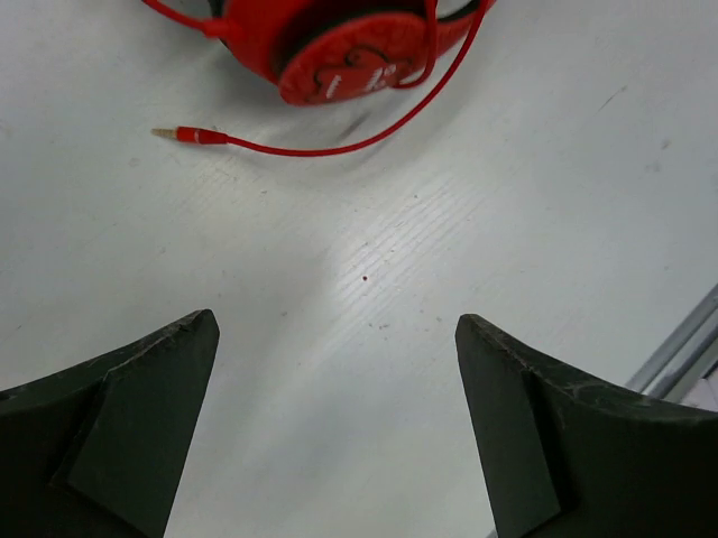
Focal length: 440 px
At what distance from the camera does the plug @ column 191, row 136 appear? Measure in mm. The plug @ column 191, row 136 sits about 212 millimetres away.
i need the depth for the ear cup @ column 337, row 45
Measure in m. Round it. The camera is 0.15 metres from the ear cup @ column 337, row 45.
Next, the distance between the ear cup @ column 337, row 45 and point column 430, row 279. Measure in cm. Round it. About 14 centimetres apart.
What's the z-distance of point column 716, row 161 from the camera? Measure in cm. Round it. About 30 centimetres from the camera.
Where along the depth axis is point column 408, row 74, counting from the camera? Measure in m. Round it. Around 0.18 metres.
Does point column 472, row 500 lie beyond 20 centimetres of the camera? yep
